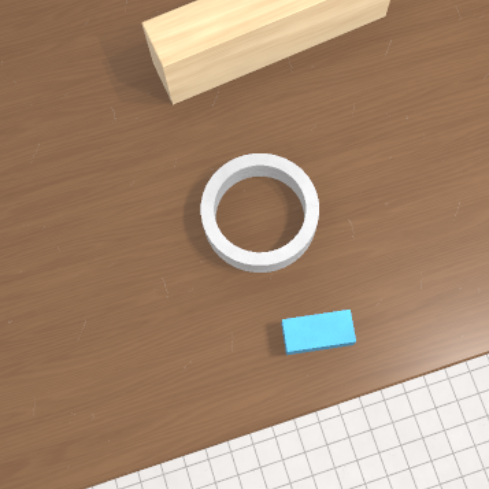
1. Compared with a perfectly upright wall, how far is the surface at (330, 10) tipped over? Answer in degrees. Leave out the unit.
0
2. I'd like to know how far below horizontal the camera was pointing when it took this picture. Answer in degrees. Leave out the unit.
73
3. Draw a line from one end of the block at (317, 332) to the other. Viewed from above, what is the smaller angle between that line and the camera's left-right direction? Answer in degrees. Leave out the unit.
8
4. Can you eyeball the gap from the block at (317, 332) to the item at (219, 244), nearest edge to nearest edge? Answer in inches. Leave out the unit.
1.8
